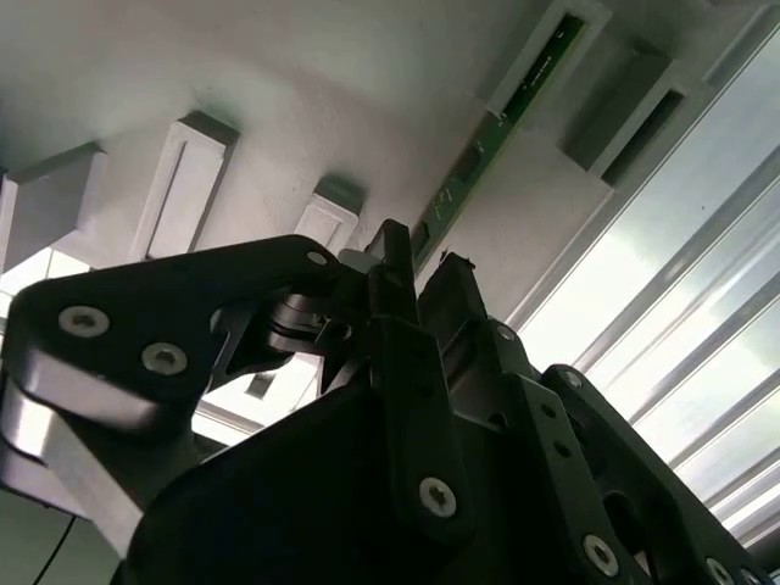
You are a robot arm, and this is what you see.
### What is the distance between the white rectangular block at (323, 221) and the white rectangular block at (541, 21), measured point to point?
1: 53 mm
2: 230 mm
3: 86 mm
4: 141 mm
3: 86 mm

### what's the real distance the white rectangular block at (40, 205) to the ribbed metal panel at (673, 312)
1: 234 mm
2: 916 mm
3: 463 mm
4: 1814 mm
1: 234 mm

